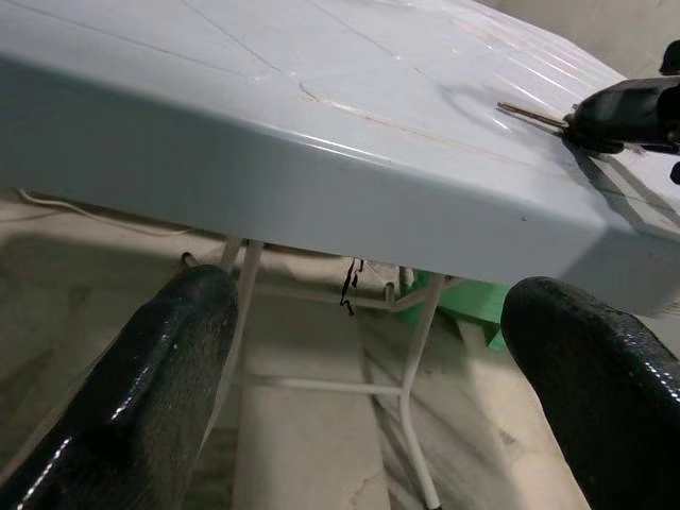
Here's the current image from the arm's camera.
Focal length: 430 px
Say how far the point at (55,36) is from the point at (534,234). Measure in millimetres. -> Roughly 167 millimeters
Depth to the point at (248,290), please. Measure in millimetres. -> Roughly 694 millimeters
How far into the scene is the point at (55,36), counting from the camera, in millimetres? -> Roughly 122 millimeters
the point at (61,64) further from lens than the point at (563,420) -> Yes
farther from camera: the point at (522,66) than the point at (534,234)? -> Yes
